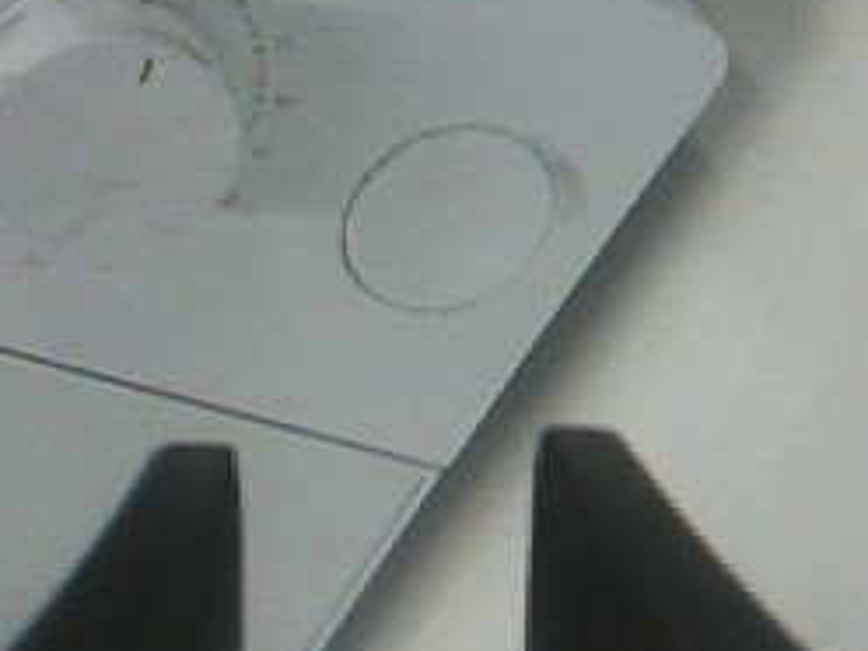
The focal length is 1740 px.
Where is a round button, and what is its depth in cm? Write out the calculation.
Position in the image: (453, 215)
Opposite edges: (348, 218), (554, 218)
Size in the image = 554 - 348 = 206 px
Actual size ≈ 3.4 cm
Depth = focal length * actual size / size in the image = 1740 * 3.4 / 206 = 28.7 cm
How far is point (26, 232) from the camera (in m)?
0.24
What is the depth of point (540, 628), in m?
0.12
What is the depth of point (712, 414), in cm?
27.6
